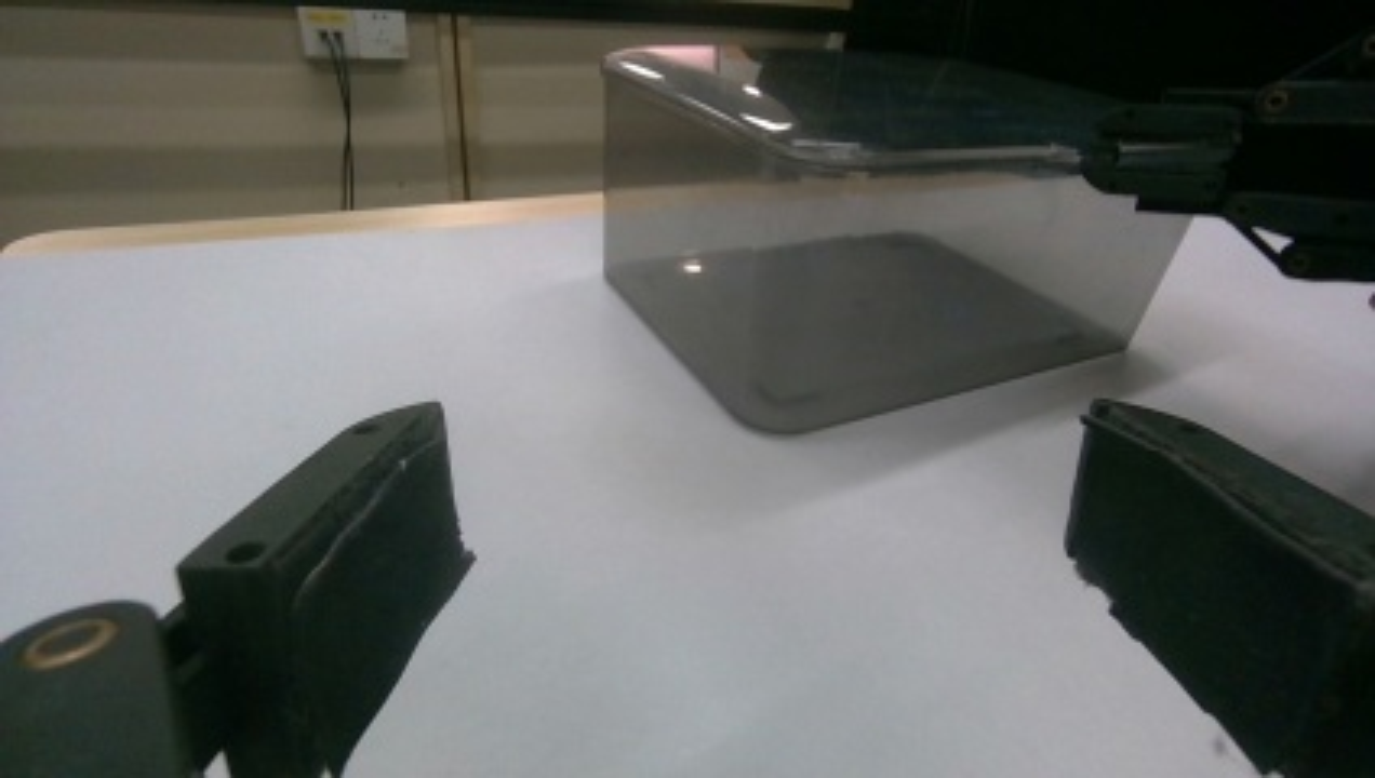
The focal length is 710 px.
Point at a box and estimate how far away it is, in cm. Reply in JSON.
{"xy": [877, 257], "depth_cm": 22.6}
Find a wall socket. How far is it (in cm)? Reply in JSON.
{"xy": [371, 30], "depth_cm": 122.6}
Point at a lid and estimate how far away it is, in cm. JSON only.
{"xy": [841, 108], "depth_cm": 25.0}
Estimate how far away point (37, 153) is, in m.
1.11
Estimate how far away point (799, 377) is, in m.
0.24
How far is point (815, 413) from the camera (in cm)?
25.5
